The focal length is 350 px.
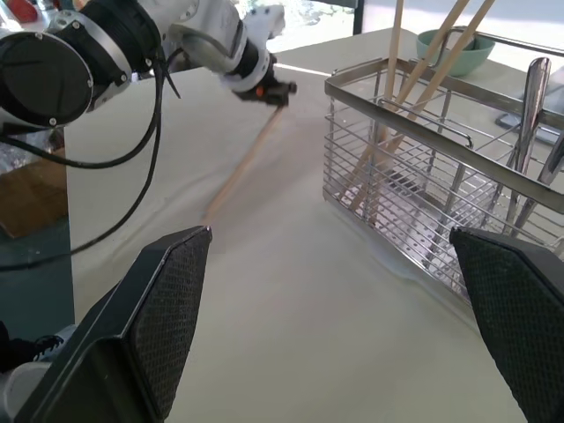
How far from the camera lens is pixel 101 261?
349 mm

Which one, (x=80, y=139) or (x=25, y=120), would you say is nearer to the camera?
(x=25, y=120)

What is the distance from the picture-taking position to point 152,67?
11.72 inches

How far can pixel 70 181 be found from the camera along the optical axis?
0.44 meters

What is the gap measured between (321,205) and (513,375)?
0.33 m

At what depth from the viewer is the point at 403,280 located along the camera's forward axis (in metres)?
0.32

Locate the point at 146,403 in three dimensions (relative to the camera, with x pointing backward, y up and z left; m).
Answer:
(-0.063, -0.035, 0.024)

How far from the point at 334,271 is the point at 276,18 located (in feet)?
0.92

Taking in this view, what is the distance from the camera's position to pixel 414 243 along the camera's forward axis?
333 mm

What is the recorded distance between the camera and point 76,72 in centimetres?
23.5

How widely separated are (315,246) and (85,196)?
284mm

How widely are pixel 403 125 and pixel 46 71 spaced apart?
0.24m

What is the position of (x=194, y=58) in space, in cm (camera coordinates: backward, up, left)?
(-34.0, 14.9, 8.1)

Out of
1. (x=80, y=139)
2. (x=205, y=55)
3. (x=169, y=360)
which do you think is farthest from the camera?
(x=80, y=139)

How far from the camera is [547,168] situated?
0.24m

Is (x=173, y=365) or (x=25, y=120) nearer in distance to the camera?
(x=173, y=365)

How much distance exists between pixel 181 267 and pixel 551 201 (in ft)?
0.66

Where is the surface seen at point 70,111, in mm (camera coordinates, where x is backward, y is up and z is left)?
(-237, 68, 142)

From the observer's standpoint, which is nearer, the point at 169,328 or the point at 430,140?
the point at 169,328

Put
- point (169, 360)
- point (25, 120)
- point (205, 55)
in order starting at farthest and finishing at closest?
point (205, 55), point (25, 120), point (169, 360)

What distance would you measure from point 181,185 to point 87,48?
19.9 centimetres

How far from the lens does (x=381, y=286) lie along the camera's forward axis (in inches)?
12.55

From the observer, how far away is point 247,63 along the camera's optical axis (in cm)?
37.1
